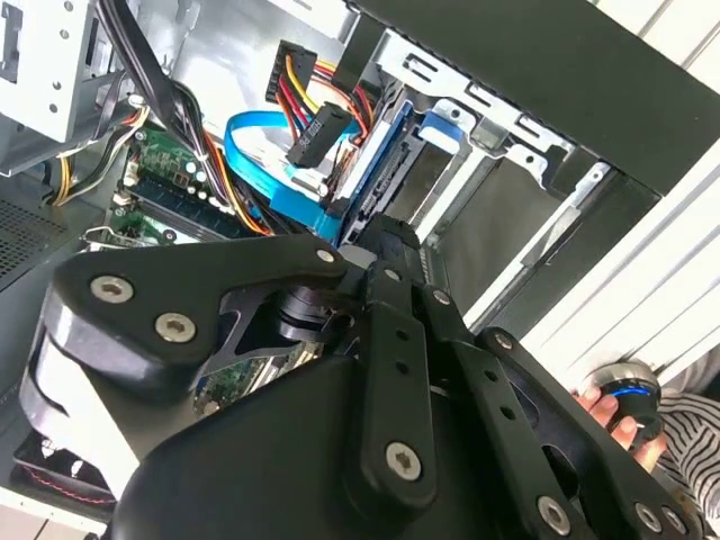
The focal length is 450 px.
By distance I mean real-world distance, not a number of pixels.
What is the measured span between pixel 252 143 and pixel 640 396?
1.359ft

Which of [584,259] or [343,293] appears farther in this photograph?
[584,259]

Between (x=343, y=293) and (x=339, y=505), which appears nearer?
(x=339, y=505)

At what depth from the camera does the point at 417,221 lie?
0.666ft

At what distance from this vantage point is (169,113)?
0.791 feet

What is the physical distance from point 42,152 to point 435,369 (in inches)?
9.06

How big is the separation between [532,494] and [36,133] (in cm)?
26.1

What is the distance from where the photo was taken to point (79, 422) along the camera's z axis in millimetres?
71

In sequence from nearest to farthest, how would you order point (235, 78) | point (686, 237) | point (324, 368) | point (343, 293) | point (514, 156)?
point (324, 368)
point (343, 293)
point (514, 156)
point (235, 78)
point (686, 237)

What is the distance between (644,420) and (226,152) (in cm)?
43.3

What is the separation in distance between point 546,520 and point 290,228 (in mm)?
251

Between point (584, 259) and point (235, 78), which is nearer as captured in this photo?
point (584, 259)

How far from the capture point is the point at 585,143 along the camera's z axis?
158 millimetres

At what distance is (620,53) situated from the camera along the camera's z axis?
14.3 centimetres

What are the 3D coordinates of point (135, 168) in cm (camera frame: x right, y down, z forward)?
(-17.2, -7.6, 34.3)

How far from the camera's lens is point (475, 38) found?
0.469 ft

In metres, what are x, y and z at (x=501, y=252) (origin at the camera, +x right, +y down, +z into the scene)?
(0.081, -0.008, 0.253)

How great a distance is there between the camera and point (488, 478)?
7.7cm

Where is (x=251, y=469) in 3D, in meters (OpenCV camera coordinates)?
(-0.015, 0.028, 0.062)

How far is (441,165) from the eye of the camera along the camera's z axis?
18.8cm

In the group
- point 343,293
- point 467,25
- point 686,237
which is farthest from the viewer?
point 686,237

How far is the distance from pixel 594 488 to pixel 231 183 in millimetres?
259

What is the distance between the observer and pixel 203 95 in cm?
33.0
